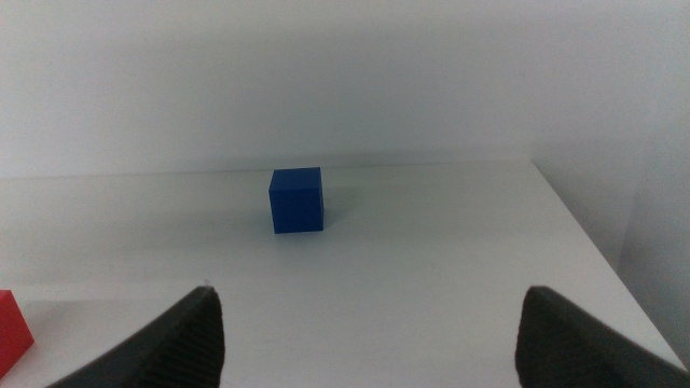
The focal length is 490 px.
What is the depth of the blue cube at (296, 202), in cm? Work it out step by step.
Physical size ≈ 6.5 cm
Edges: (294, 169), (298, 231)
Size in the image = √((298 − 294)² + (231 − 169)²) = 62 px
Depth = focal length × physical size / size in the image = 490 × 6.5 / 62 = 51.4 cm
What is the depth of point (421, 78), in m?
0.613
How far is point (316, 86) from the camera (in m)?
0.622
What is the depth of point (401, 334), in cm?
37.4
